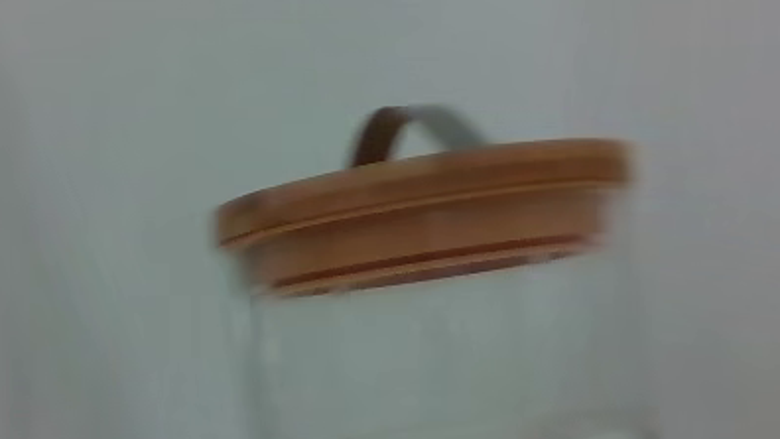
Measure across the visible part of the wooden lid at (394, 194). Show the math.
Physical size ≈ 14.2 cm
Edge pixels: (217, 219), (628, 162)
Apparent size = √((628 − 217)² + (219 − 162)²) = 415 px
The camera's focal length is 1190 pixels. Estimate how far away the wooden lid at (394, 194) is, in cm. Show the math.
Distance from the camera = focal length × physical size ÷ apparent size = 1190 × 14.2 ÷ 415 = 40.7 cm
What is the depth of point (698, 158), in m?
0.53
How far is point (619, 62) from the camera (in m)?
0.56
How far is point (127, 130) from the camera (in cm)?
95.4
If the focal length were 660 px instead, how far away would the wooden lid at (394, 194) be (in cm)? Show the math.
Distance from the camera = focal length × physical size ÷ apparent size = 660 × 14.2 ÷ 415 = 22.6 cm
